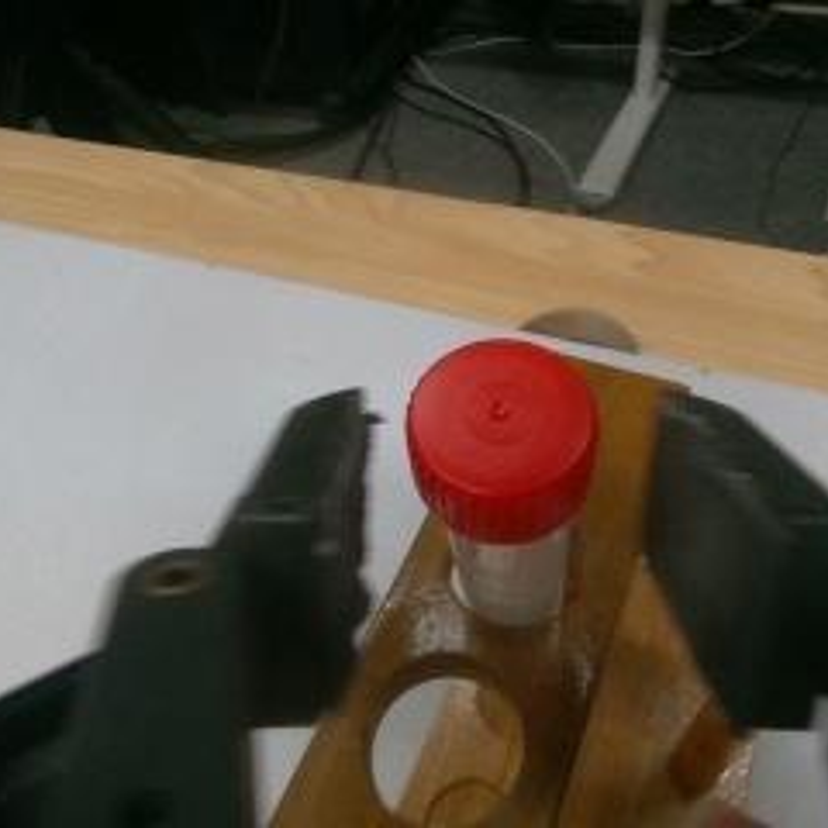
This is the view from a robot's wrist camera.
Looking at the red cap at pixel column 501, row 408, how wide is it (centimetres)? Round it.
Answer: About 2 centimetres, judging by the image.
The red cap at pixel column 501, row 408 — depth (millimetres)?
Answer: Depth: 80 millimetres.
